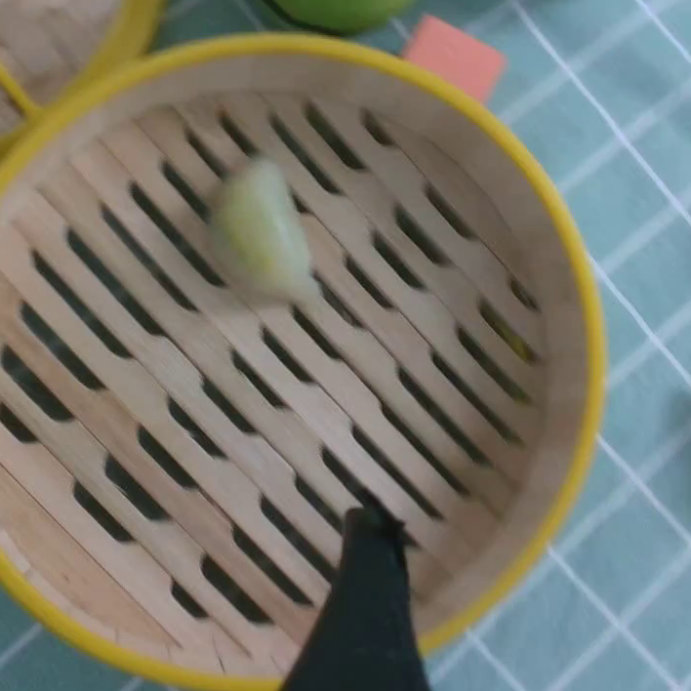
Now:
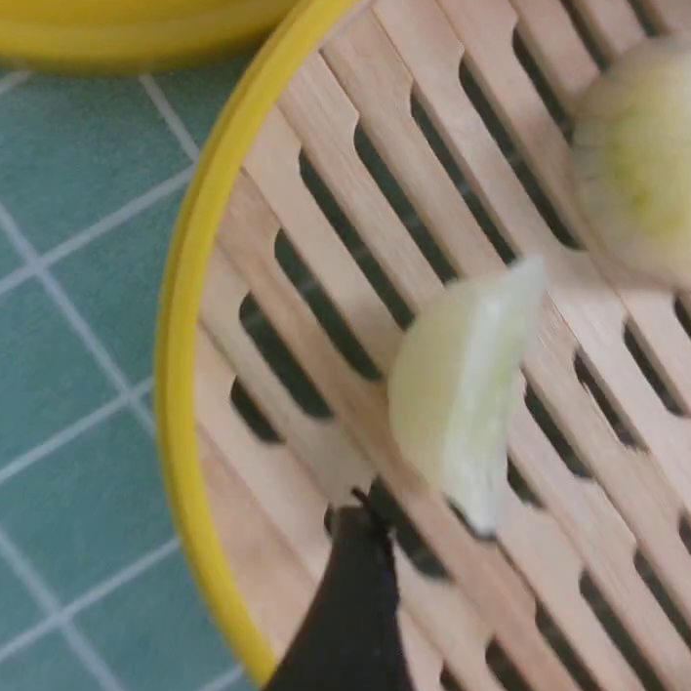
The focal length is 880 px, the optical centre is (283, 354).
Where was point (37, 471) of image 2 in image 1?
out of view
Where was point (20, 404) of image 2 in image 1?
out of view
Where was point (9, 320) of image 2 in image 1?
out of view
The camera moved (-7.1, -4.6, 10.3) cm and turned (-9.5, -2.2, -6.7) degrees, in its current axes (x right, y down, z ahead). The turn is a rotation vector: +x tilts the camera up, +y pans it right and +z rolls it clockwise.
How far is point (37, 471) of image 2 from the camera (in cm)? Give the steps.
Match in image 1: out of view, so can't triangulate
Estimated depth ≈ 21.3 cm
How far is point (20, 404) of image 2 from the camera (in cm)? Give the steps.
Match in image 1: out of view, so can't triangulate
Estimated depth ≈ 21.0 cm
